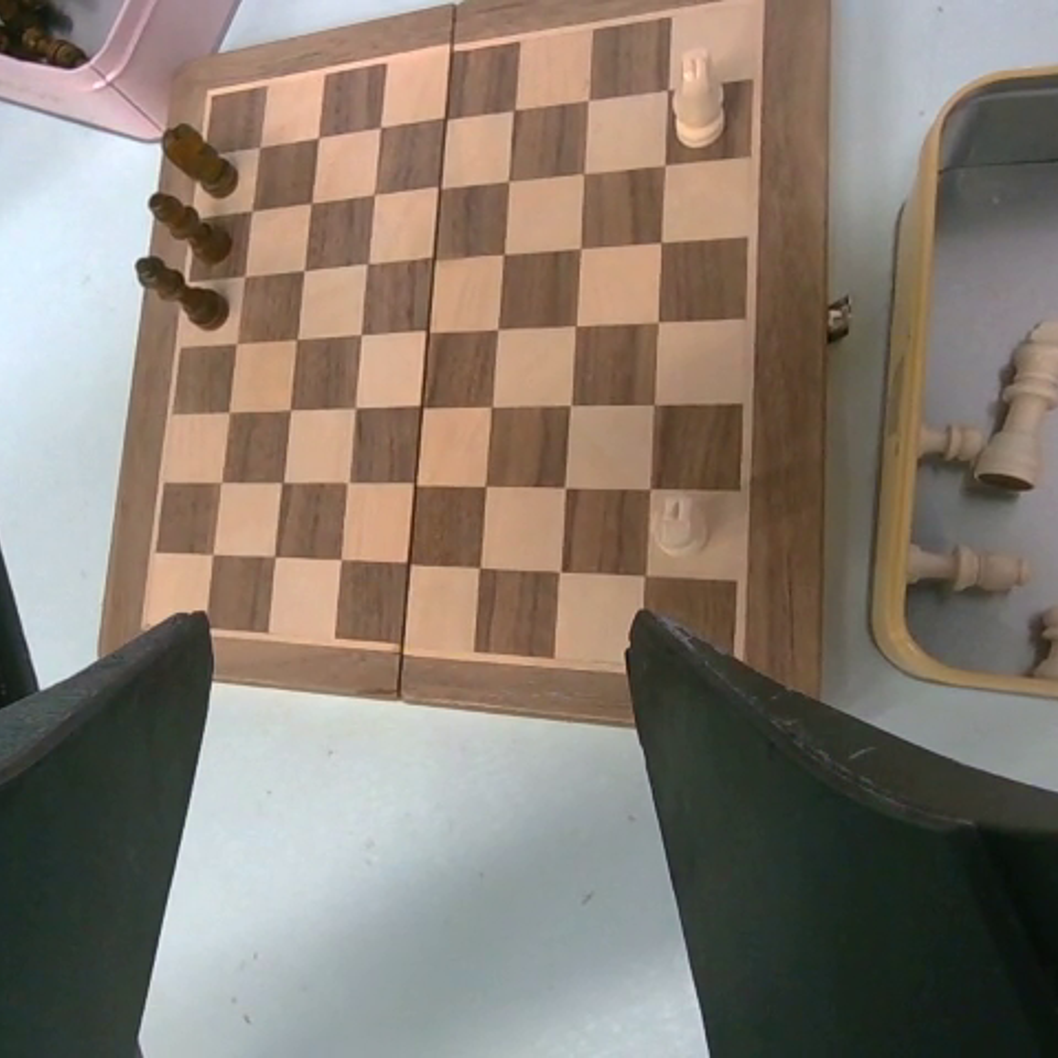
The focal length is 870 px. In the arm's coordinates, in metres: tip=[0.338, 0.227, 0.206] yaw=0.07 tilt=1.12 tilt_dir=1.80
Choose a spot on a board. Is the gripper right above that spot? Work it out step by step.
Board: pixel (486, 351)
Where the gripper would land: (571, 672)
Error right in the image ≈ -0.026 m
Error up in the image ≈ 0.121 m
Image right, in the arm's axes = (cos(yaw), sin(yaw)) = (cos(0.07), sin(0.07)) = (0.998, 0.070)
Image up, in the arm's axes = (-sin(yaw), cos(yaw)) = (-0.070, 0.998)
Move = error right · image right + error up · image up = -0.026 · (0.998, 0.070) + 0.121 · (-0.070, 0.998) = (-0.034, 0.119) m
Target = tip + move = (0.338, 0.227) + (-0.034, 0.119) = (0.304, 0.346) m
Distance to move = √((-0.034)² + 0.119²) = 0.124 m
Lined up (within 0.02 m)? 0.124 ≥ 0.02, so no
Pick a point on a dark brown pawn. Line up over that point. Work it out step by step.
Dark brown pawn: pixel (206, 307)
Where the gripper would land: (571, 672)
Error right in the image ≈ -0.144 m
Error up in the image ≈ 0.155 m
Image right, in the arm's axes = (cos(yaw), sin(yaw)) = (cos(0.07), sin(0.07)) = (0.998, 0.070)
Image up, in the arm's axes = (-sin(yaw), cos(yaw)) = (-0.070, 0.998)
Move = error right · image right + error up · image up = -0.144 · (0.998, 0.070) + 0.155 · (-0.070, 0.998) = (-0.155, 0.145) m
Target = tip + move = (0.338, 0.227) + (-0.155, 0.145) = (0.183, 0.372) m
Distance to move = √((-0.155)² + 0.145²) = 0.212 m
Lined up to begin with (within 0.02 m)? 0.212 ≥ 0.02, so no
